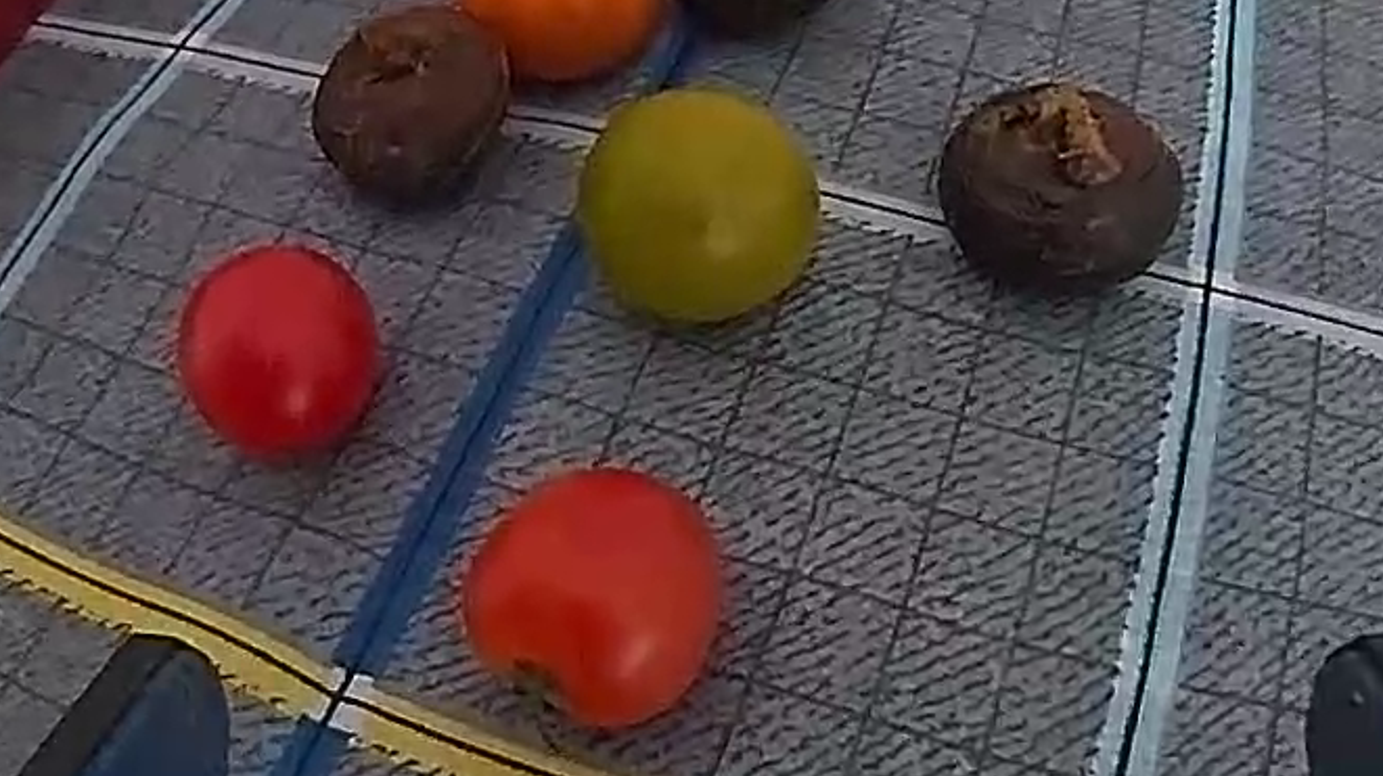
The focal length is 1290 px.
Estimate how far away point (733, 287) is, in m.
0.188
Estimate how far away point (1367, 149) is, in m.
0.229
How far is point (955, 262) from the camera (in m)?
0.212
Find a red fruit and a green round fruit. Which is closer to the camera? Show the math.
Red fruit: pixel (595, 584), depth ~ 14.9 cm
Green round fruit: pixel (699, 206), depth ~ 18.4 cm
Depths: 14.9 < 18.4
Closer: red fruit
